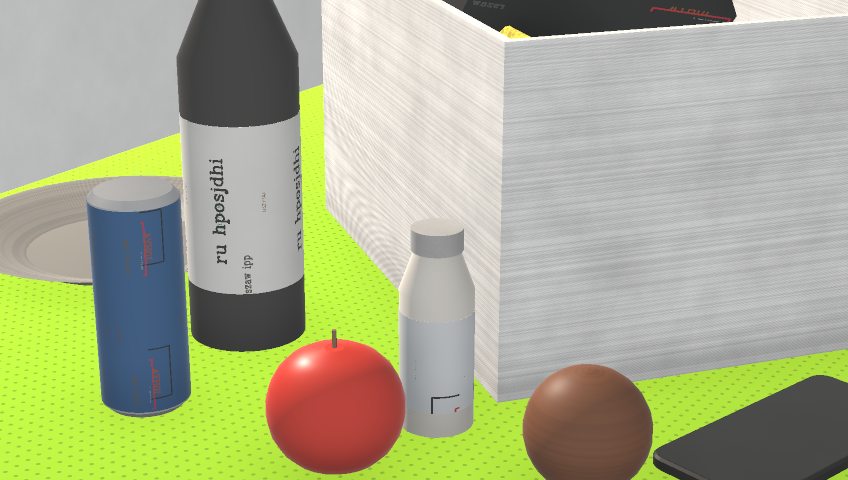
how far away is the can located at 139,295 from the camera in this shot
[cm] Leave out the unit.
88
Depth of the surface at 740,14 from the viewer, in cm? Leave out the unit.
110
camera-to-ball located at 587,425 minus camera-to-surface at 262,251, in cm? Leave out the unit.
-19
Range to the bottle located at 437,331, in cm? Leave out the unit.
86
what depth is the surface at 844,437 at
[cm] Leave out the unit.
87
